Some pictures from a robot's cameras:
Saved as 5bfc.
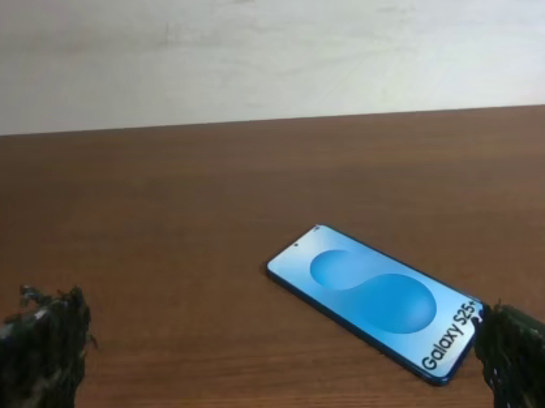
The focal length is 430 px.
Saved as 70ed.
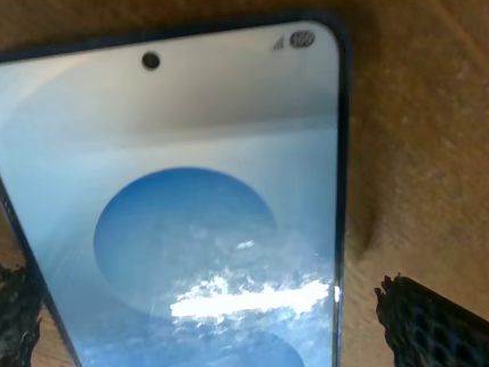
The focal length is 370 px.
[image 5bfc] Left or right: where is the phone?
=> right
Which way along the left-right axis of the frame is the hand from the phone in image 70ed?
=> right
